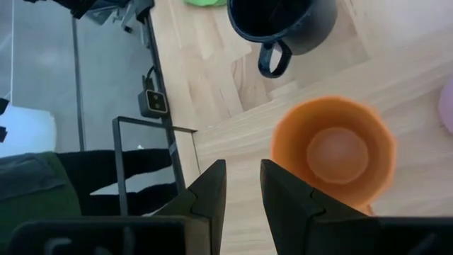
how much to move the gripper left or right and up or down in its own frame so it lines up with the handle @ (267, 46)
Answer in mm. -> 32 mm right; 53 mm up
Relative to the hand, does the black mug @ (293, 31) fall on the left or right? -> right
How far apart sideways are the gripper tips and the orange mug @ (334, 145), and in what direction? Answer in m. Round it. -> 0.11 m right
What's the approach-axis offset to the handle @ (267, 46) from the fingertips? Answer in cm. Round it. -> ~15 cm
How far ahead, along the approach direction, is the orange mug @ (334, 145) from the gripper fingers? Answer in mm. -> ~129 mm
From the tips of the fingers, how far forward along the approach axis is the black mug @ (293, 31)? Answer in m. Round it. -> ~0.13 m
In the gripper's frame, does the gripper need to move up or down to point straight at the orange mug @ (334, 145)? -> down
